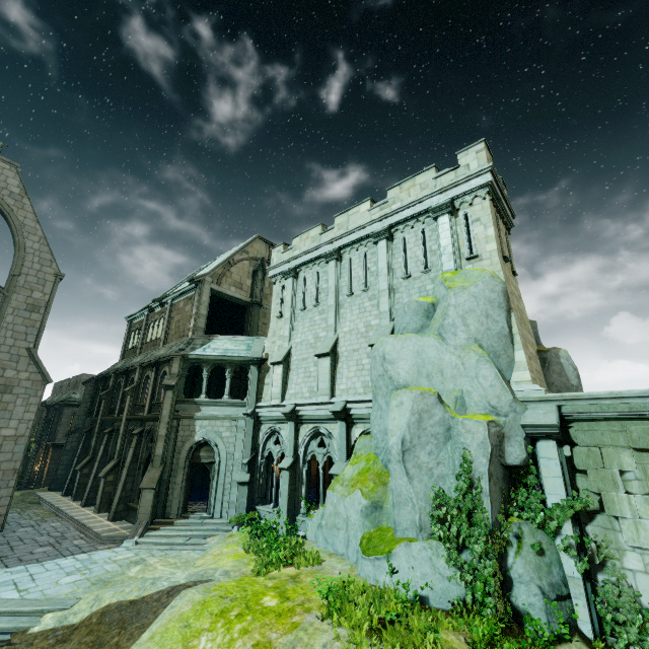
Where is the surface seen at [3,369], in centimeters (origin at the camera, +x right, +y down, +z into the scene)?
(-1732, 244, 1752)

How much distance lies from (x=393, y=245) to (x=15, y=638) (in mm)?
18224

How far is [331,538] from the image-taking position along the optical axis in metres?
11.6

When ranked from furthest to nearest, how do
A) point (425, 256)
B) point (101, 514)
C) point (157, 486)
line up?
point (101, 514) > point (157, 486) > point (425, 256)

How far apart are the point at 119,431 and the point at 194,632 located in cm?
1839

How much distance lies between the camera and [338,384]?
15.4 m

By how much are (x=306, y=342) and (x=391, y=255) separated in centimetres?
645

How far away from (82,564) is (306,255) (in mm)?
17485

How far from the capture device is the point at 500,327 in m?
11.0

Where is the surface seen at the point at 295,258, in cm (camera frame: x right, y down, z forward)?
(-181, -415, 2030)

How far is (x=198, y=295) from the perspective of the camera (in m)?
22.1

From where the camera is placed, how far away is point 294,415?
53.4 ft

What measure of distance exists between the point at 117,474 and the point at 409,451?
19.6 meters

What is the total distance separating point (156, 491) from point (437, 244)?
60.1 feet

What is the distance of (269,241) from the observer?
28.0m

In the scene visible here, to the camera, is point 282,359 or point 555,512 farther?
point 282,359

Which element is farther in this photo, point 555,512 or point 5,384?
point 5,384

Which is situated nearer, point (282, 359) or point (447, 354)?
point (447, 354)

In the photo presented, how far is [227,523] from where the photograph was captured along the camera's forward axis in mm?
16062

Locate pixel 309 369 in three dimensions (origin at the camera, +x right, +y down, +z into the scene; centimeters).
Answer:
(-77, 237, 1702)

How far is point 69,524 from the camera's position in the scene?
58.4ft

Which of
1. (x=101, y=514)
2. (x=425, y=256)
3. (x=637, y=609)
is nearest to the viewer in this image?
(x=637, y=609)

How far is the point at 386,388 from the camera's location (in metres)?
11.8
